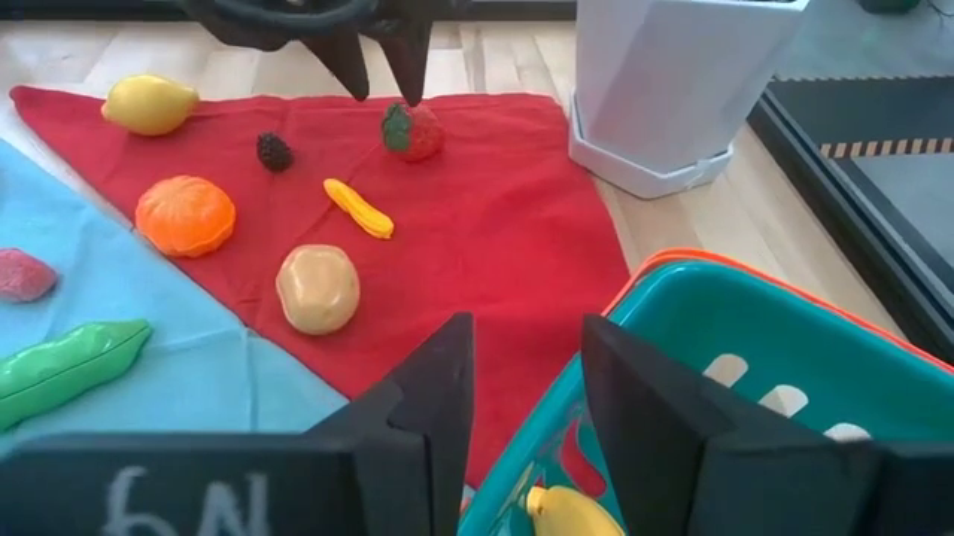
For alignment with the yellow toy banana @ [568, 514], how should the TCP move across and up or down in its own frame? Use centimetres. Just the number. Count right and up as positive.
[2.8, -11.0]
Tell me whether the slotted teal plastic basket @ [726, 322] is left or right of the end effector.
right
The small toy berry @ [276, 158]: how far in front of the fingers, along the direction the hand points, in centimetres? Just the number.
25.1
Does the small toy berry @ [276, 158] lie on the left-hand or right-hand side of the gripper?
left
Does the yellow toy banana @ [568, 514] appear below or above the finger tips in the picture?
below
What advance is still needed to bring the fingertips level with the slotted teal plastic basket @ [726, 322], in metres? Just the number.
0.093
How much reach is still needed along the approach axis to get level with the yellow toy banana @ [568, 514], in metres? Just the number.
0.053
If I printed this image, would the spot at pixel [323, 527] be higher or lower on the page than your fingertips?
lower
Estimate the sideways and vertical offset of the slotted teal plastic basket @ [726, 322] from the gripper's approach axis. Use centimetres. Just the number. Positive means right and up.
[10.0, -4.2]
